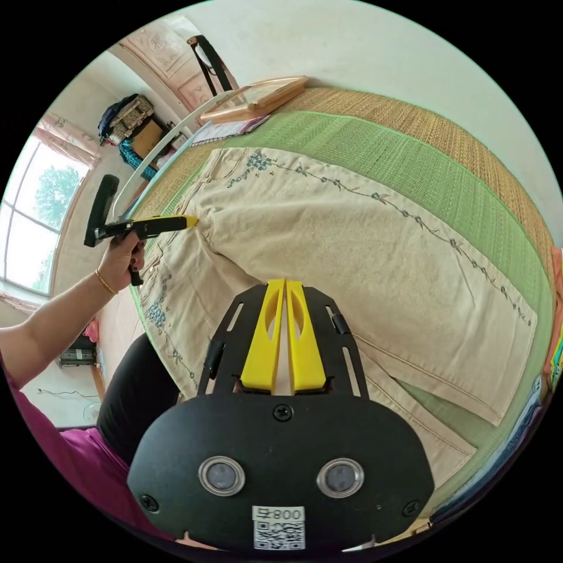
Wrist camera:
distance camera to the surface at column 302, row 248 = 20.6 centimeters.
the surface at column 210, row 252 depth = 25.4 centimeters.
line length the surface at column 241, row 254 to the surface at column 302, row 248 = 8.9 centimeters.
